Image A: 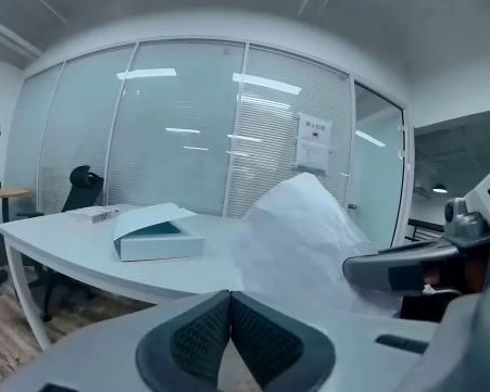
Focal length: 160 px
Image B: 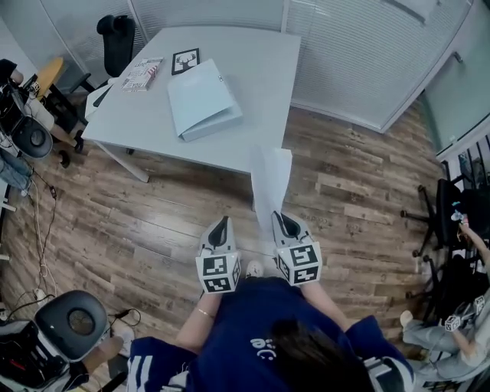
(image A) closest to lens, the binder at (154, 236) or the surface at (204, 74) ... binder at (154, 236)
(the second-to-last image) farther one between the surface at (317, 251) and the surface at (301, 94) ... surface at (301, 94)
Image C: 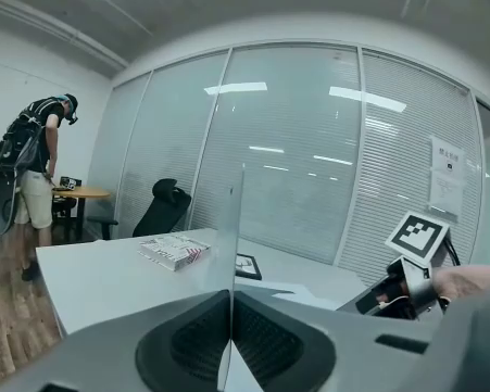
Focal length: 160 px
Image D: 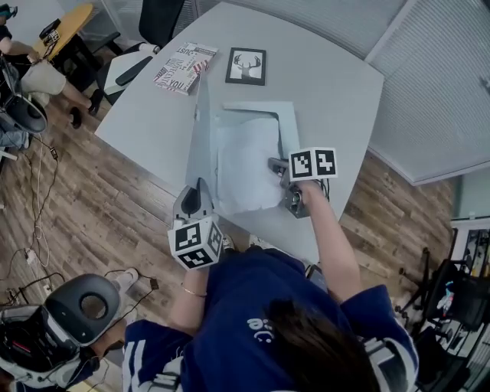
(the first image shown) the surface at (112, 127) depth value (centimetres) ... 114.1
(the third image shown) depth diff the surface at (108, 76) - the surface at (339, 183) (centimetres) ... 93.7
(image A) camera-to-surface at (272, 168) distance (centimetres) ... 134.5
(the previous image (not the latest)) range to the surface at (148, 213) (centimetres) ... 116.4
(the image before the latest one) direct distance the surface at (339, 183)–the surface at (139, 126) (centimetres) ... 195.5
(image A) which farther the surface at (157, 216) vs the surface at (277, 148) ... surface at (277, 148)
